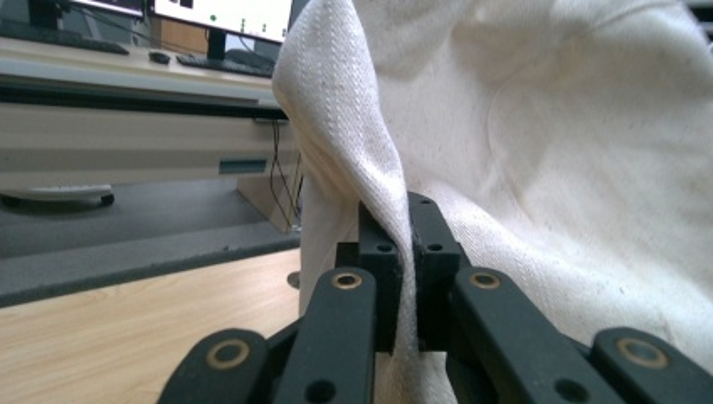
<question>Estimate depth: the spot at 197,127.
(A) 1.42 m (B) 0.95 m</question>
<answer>A</answer>
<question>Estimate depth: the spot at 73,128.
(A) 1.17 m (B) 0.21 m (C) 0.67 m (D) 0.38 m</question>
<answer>A</answer>
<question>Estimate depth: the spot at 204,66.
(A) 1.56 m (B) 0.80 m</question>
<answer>A</answer>
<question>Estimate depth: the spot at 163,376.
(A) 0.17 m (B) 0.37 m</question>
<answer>B</answer>
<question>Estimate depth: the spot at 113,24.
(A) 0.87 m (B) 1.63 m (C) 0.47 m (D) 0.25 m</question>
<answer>B</answer>
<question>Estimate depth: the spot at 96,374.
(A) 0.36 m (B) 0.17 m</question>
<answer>A</answer>
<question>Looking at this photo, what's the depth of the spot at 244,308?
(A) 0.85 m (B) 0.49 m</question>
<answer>B</answer>
